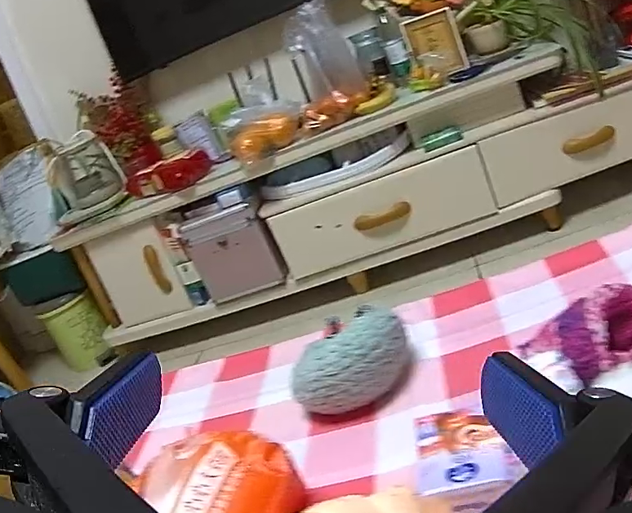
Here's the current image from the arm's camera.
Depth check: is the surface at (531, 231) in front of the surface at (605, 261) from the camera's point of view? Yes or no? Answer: No
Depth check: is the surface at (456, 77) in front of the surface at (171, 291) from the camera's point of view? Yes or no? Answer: Yes
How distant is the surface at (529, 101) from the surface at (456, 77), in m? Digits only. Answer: 0.2
